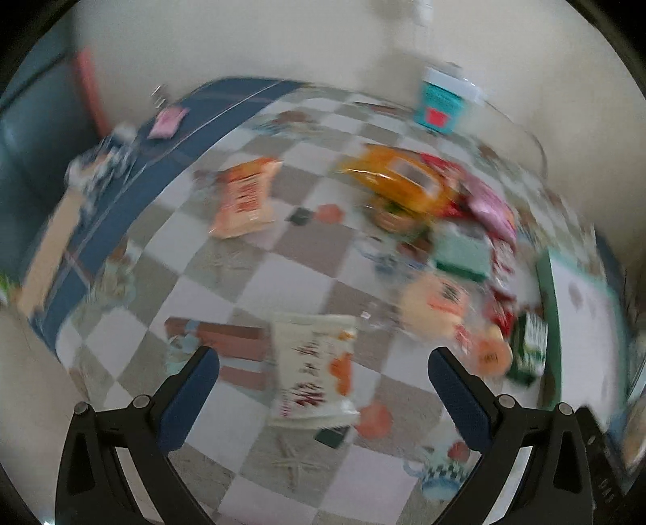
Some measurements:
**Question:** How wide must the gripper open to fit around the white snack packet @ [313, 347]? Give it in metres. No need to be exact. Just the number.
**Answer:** 0.05

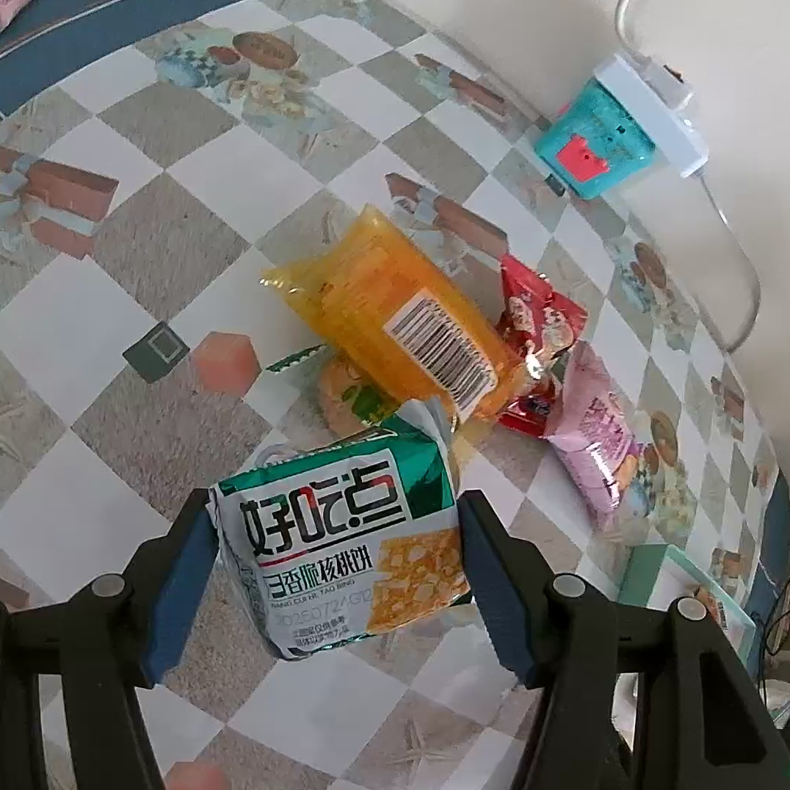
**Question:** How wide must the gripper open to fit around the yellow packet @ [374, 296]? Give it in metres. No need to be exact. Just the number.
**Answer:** 0.05

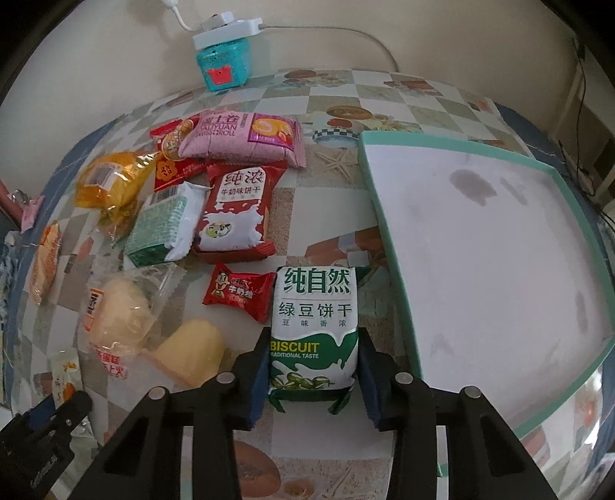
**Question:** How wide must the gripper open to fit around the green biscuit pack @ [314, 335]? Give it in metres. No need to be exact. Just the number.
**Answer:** 0.04

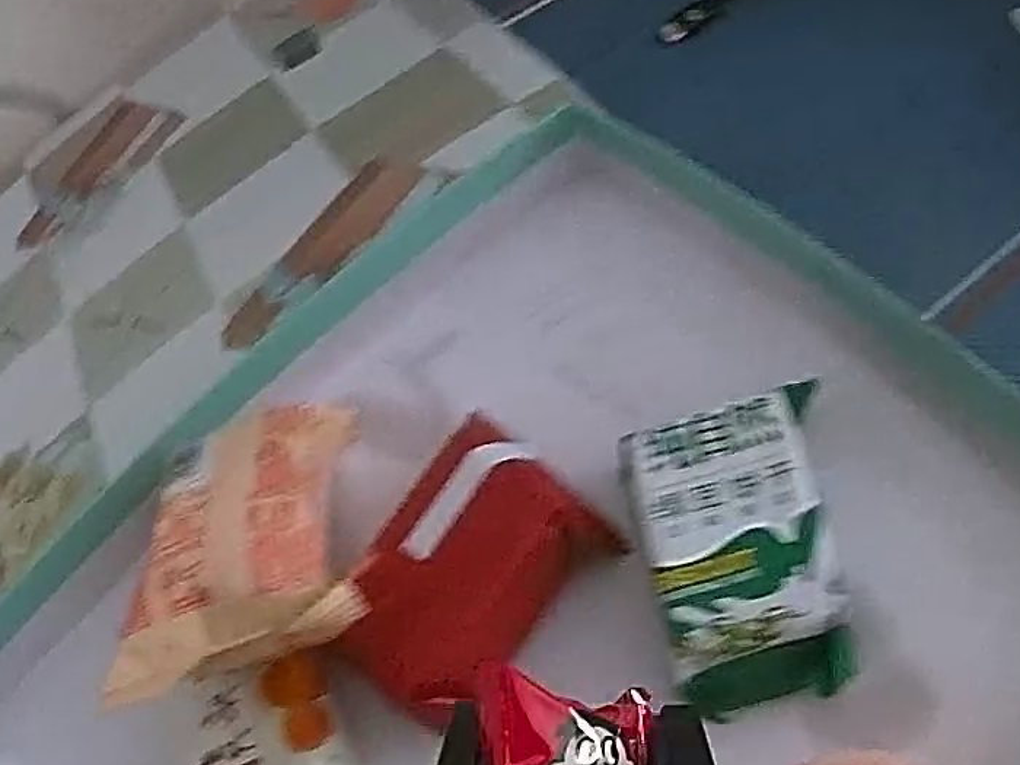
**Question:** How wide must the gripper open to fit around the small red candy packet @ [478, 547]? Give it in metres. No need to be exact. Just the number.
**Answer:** 0.04

